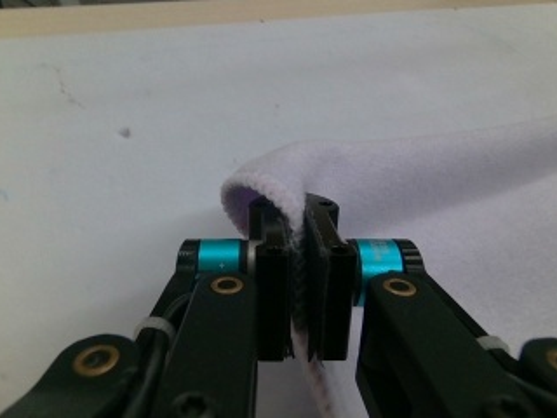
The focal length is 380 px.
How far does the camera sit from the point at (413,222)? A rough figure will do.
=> roughly 181mm
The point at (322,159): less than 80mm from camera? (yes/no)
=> no
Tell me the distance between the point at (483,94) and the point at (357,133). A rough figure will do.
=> roughly 117mm
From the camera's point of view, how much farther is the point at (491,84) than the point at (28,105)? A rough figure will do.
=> roughly 107mm
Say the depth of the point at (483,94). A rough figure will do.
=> roughly 270mm
